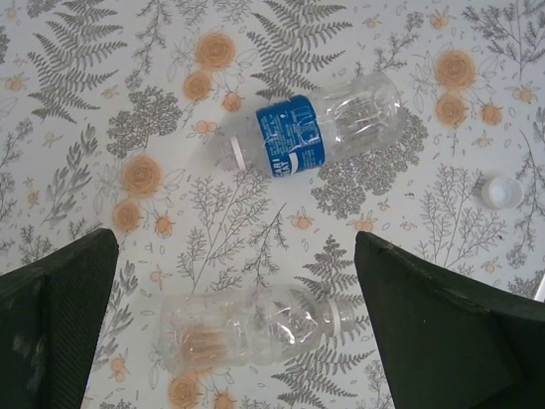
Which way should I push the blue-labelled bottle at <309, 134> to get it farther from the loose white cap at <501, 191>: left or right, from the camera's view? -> Left
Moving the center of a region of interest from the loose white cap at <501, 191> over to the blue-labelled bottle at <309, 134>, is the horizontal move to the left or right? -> Left
